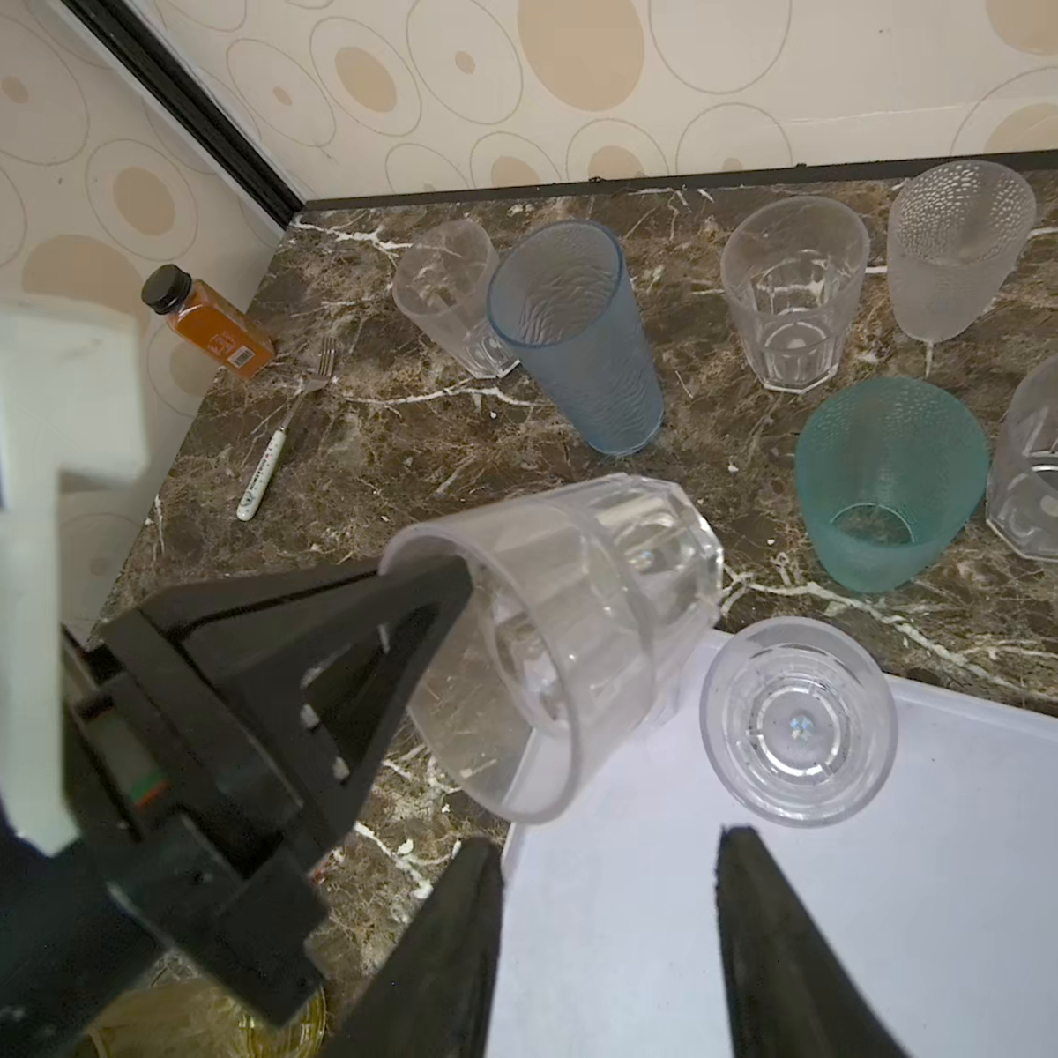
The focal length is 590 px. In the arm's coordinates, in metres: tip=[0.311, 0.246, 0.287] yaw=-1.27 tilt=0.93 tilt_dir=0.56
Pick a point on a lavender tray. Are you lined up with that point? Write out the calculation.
Lavender tray: pixel (1047, 871)
Going straight down, the gripper lands at: (764, 819)
Offset right in the image ≈ 0.132 m
Offset up in the image ≈ -0.022 m
Image right, in the arm's axes = (cos(yaw), sin(yaw)) = (cos(-1.27), sin(-1.27)) = (0.296, -0.955)
Image up, in the arm's axes = (-sin(yaw), cos(yaw)) = (0.955, 0.296)
Move = offset right × image right + offset up × image up = 0.132 × (0.296, -0.955) + (-0.022) × (0.955, 0.296) = (0.018, -0.133) m
New position = tip + move = (0.311, 0.246) + (0.018, -0.133) = (0.329, 0.113) m
Distance to move = √(0.018² + (-0.133)²) = 0.134 m
Lined up (within 0.02 m)? 0.134 ≥ 0.02, so no
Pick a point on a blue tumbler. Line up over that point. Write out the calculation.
Blue tumbler: pixel (580, 338)
Going straight down, the gripper lands at: (764, 819)
Offset right in the image ≈ -0.058 m
Offset up in the image ≈ 0.221 m
Image right, in the arm's axes = (cos(yaw), sin(yaw)) = (cos(-1.27), sin(-1.27)) = (0.296, -0.955)
Image up, in the arm's axes = (-sin(yaw), cos(yaw)) = (0.955, 0.296)
Move = offset right × image right + offset up × image up = -0.058 × (0.296, -0.955) + 0.221 × (0.955, 0.296) = (0.194, 0.121) m
New position = tip + move = (0.311, 0.246) + (0.194, 0.121) = (0.505, 0.367) m
Distance to move = √(0.194² + 0.121²) = 0.229 m
Lined up to begin with (within 0.02 m)? 0.229 ≥ 0.02, so no
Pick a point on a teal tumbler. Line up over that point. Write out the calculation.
Teal tumbler: pixel (890, 477)
Going straight down, the gripper lands at: (764, 819)
Offset right in the image ≈ 0.094 m
Offset up in the image ≈ 0.169 m
Image right, in the arm's axes = (cos(yaw), sin(yaw)) = (cos(-1.27), sin(-1.27)) = (0.296, -0.955)
Image up, in the arm's axes = (-sin(yaw), cos(yaw)) = (0.955, 0.296)
Move = offset right × image right + offset up × image up = 0.094 × (0.296, -0.955) + 0.169 × (0.955, 0.296) = (0.189, -0.040) m
New position = tip + move = (0.311, 0.246) + (0.189, -0.040) = (0.500, 0.206) m
Distance to move = √(0.189² + (-0.040)²) = 0.193 m
Lined up to begin with (within 0.02 m)? 0.193 ≥ 0.02, so no
